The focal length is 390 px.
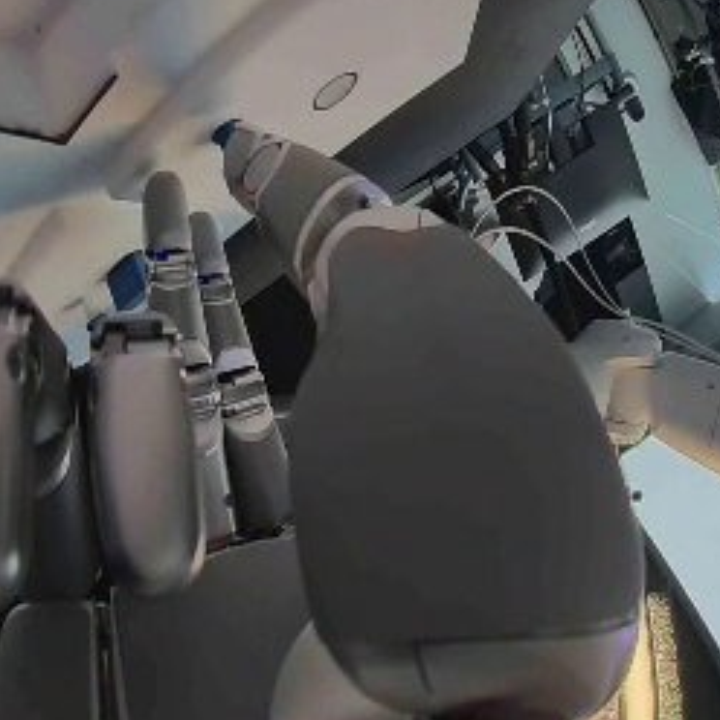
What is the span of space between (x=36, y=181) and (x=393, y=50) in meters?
0.15

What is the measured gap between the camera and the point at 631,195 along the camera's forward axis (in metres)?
1.22

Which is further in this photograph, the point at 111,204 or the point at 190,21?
the point at 111,204

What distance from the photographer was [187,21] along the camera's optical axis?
0.242 ft

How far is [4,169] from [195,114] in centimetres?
5.9

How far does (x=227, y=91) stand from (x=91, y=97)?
0.06m

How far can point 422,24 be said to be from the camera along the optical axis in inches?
5.85

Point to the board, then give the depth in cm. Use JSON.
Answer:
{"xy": [1, 233], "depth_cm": 8.9}

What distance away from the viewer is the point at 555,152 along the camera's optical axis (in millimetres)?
1263

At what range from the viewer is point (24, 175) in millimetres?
78

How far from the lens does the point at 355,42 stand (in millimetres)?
122

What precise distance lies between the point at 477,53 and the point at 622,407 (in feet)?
1.20

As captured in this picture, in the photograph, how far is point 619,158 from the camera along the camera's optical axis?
3.919 feet

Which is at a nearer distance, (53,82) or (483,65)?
(53,82)

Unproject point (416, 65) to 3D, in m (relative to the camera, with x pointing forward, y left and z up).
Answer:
(0.186, -0.034, 0.126)

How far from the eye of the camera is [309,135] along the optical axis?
175 millimetres

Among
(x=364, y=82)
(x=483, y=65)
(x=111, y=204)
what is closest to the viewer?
(x=111, y=204)

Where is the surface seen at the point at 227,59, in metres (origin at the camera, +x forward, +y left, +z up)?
(0.092, 0.036, 0.068)
